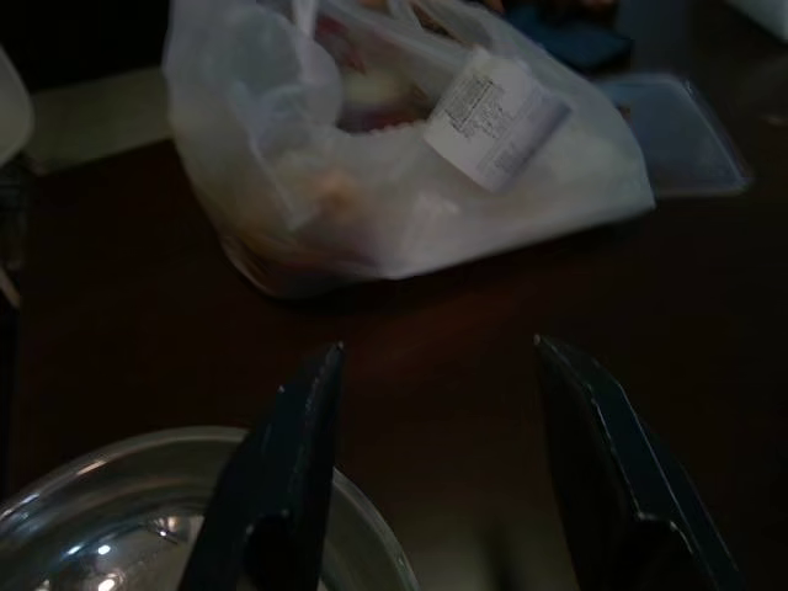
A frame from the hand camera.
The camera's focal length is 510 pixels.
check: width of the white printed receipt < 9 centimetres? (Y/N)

Y.

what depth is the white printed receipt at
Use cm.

23.7 centimetres.

